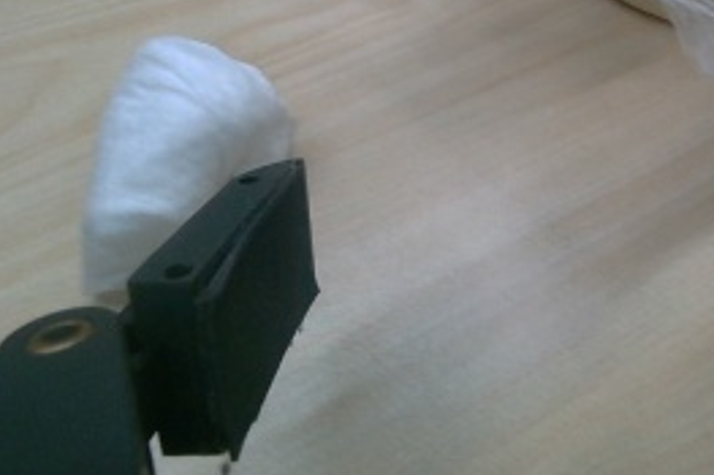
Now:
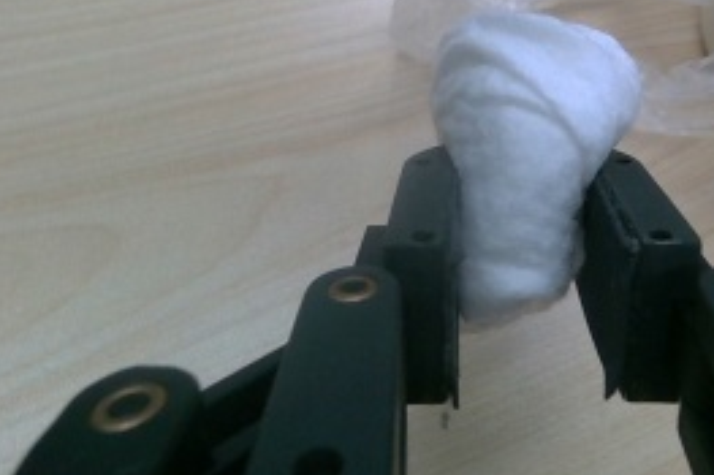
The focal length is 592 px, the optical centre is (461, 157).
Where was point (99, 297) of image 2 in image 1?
out of view
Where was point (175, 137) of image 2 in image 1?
out of view
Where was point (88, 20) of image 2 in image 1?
out of view
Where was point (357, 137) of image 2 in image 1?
[144, 19]
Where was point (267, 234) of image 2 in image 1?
[41, 113]
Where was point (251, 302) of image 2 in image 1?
[18, 174]
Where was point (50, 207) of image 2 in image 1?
out of view
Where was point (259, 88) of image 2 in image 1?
out of view
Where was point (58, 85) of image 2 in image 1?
out of view
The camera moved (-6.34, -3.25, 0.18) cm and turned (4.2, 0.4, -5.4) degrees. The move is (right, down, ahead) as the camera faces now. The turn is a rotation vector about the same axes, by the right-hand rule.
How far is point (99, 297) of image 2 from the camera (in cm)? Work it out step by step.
Same point in image 1: out of view, so can't triangulate
Estimated depth ≈ 14.5 cm
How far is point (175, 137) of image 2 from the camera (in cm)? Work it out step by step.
Same point in image 1: out of view, so can't triangulate
Estimated depth ≈ 17.3 cm
